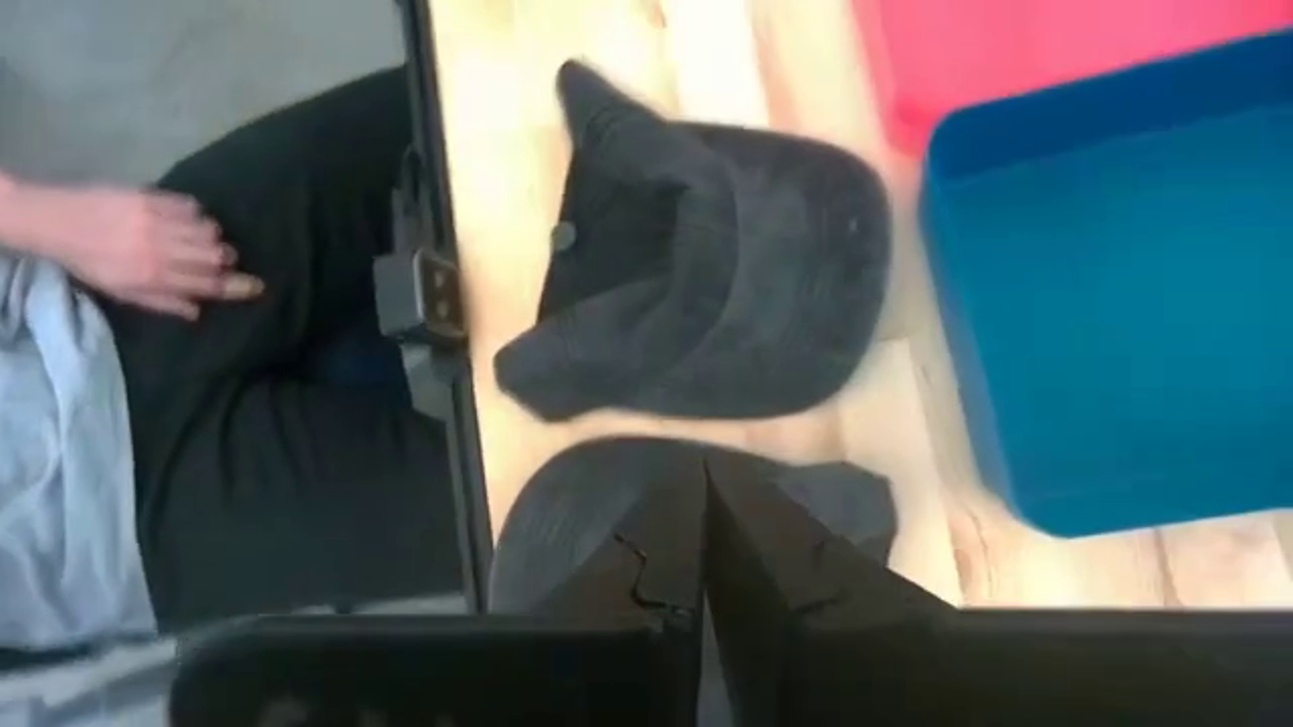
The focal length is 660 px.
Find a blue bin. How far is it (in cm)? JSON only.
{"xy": [1106, 200], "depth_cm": 32.9}
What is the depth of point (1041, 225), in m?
0.334
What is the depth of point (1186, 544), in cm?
31.5
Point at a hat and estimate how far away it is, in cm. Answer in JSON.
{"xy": [720, 265], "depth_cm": 32.7}
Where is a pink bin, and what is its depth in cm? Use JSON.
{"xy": [958, 51], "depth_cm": 35.4}
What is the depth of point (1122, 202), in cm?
32.7
